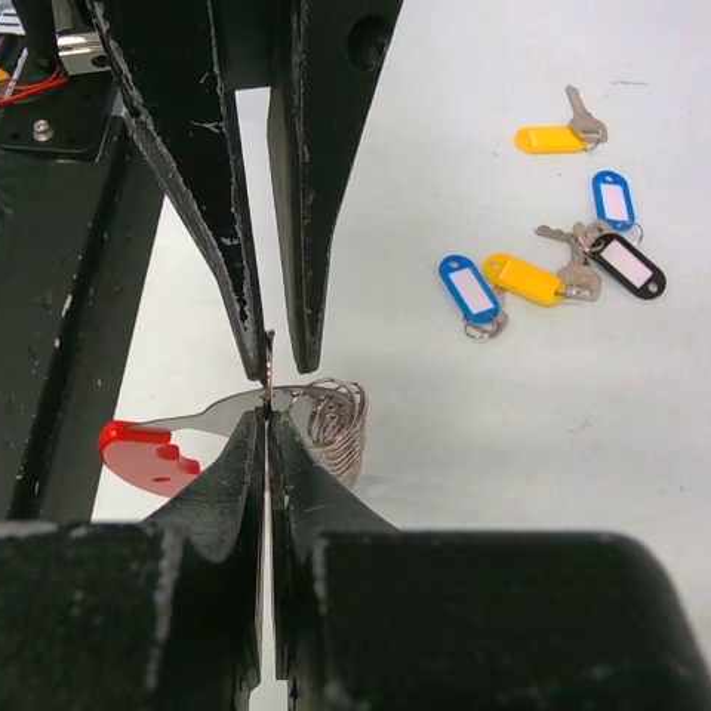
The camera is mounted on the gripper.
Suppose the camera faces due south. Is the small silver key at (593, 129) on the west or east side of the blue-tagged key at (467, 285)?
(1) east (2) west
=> (2)
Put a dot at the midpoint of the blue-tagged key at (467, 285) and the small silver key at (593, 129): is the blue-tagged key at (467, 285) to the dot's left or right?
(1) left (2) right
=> (1)
